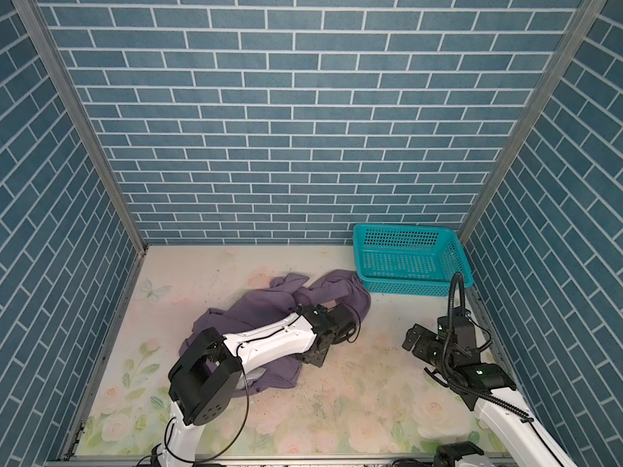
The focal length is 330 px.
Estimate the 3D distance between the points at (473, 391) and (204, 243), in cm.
99.5
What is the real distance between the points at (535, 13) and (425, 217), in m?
0.581
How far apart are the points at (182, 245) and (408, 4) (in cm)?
97.7
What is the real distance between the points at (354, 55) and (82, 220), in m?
0.826
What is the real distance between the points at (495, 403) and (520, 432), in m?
0.049
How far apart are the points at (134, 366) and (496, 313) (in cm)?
111.1
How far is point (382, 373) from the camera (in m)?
0.927
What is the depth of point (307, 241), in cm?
125.1
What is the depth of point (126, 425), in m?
0.837
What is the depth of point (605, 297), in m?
0.692
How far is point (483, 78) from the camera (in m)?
0.834
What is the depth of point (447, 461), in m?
0.669
